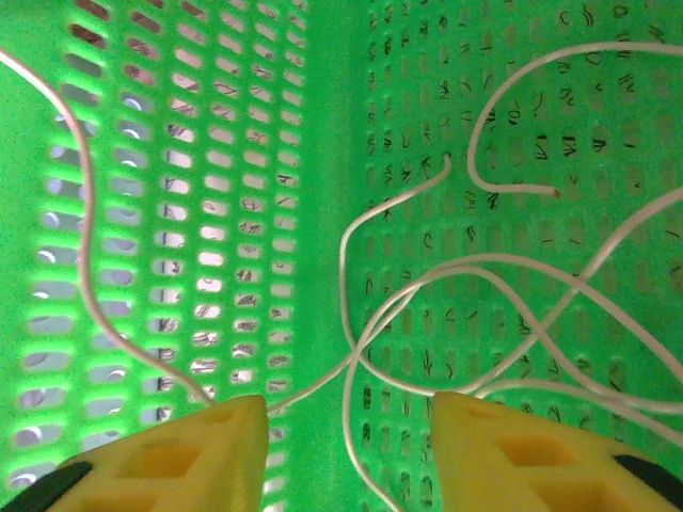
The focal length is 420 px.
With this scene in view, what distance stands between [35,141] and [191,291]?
0.048m

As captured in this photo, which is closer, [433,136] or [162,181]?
[162,181]

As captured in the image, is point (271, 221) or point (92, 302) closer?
point (92, 302)

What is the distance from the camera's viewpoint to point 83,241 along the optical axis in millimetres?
91

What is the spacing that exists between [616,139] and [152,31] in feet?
0.394

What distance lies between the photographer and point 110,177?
0.097 m

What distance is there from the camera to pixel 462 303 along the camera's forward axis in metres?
0.115

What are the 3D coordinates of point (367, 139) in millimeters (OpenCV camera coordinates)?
(8, -39, 140)

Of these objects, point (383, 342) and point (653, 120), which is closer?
point (653, 120)

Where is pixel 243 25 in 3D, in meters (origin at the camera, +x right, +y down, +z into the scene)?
(-0.031, -0.071, 0.128)

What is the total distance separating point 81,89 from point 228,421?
81 mm

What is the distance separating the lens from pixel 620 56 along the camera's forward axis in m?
0.103

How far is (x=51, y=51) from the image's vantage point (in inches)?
3.56

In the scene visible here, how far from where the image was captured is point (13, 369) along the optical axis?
0.081 meters

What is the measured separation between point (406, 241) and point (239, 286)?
0.167ft

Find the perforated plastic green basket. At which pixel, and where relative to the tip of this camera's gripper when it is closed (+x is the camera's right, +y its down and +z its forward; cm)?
(160, 160), offset (-4.9, -6.0, 1.3)

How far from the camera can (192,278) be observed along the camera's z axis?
11.1 cm

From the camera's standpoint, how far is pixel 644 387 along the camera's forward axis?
0.304 ft
